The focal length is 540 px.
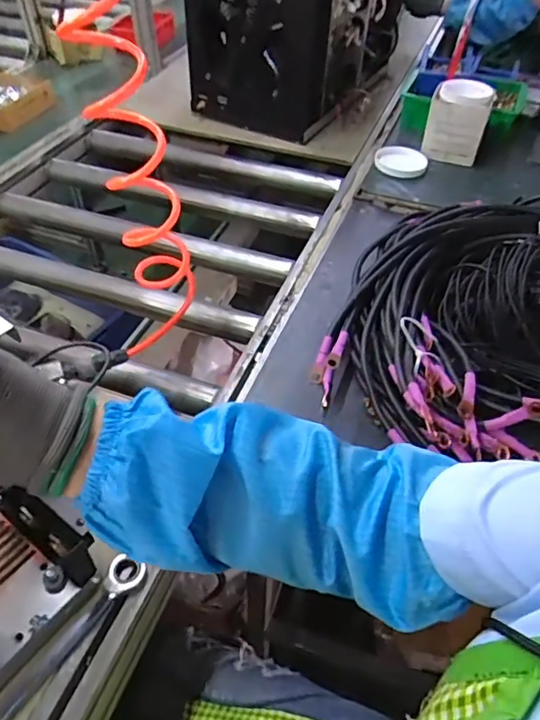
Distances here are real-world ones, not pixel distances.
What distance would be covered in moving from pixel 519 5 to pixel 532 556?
1491mm

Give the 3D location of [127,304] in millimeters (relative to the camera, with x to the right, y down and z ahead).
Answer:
(-224, -88, 844)

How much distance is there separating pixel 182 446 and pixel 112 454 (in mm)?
44

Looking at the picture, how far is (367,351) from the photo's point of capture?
0.683 m

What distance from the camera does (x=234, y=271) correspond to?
91.9 centimetres

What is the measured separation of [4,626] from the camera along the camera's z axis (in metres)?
0.481

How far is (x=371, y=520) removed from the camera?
0.337 m

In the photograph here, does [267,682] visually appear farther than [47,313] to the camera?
No

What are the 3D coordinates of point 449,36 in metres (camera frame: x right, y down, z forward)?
(0.507, -0.915, 1.514)

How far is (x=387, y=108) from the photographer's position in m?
1.238

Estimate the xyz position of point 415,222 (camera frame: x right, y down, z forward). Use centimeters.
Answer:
(24.3, -23.0, 89.4)

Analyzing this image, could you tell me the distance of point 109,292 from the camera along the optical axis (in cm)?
84.8

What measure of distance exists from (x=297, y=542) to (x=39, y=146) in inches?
42.39

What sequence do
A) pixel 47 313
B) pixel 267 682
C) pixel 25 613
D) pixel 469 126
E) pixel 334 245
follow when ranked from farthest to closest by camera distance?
1. pixel 47 313
2. pixel 469 126
3. pixel 334 245
4. pixel 267 682
5. pixel 25 613

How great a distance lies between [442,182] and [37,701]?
973mm

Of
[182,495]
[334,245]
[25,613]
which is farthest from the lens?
[334,245]

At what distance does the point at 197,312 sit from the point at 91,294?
18.3 centimetres

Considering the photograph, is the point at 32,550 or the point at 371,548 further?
the point at 32,550

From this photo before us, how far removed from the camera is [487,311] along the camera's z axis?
657mm

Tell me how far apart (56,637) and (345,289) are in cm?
56.6

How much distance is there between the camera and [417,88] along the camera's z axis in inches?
43.24

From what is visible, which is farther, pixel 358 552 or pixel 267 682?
pixel 267 682

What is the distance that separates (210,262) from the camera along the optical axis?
3.042 feet
